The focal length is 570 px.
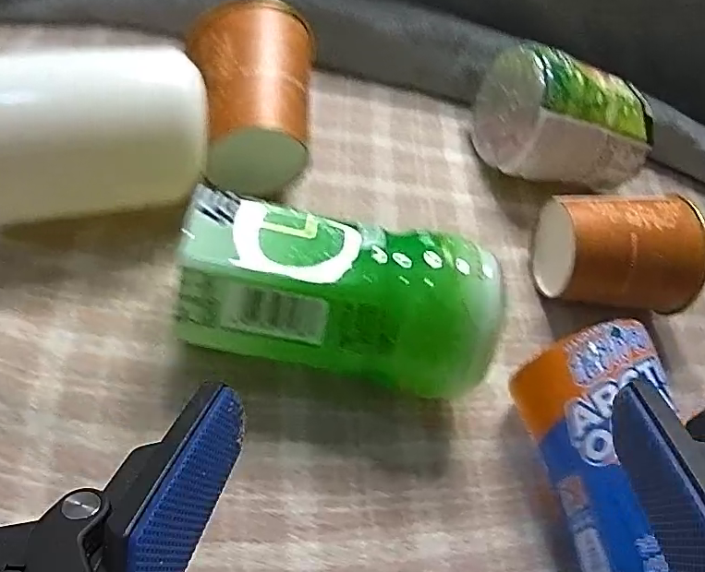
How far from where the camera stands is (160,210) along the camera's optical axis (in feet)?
0.849

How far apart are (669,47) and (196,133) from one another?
401 millimetres

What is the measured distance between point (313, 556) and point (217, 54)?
22.5 centimetres

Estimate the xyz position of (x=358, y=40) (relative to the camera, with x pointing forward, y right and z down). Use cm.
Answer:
(35.4, 0.1, -16.3)

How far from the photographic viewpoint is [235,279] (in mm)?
187

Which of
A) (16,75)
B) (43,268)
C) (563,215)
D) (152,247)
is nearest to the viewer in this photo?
(16,75)

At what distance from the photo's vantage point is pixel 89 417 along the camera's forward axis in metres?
0.191

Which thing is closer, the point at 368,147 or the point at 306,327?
the point at 306,327

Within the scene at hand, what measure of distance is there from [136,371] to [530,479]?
0.168 m

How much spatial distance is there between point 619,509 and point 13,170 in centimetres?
25.7

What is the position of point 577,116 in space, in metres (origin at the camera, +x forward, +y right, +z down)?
(0.299, 0.129, -0.097)

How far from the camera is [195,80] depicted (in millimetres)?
224

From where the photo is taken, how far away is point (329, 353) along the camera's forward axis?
0.202m

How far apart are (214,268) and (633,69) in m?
0.408

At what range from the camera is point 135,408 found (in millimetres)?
199

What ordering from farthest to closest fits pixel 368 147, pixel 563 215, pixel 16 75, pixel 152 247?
pixel 368 147
pixel 563 215
pixel 152 247
pixel 16 75

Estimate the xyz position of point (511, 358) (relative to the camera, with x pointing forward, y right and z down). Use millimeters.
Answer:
(269, 77, 36)

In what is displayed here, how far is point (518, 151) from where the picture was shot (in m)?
0.312

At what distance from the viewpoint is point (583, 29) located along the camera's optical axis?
390 mm

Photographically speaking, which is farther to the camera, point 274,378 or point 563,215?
point 563,215

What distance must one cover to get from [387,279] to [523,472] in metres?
0.109

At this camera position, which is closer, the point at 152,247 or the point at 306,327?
the point at 306,327

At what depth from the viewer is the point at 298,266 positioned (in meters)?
0.193
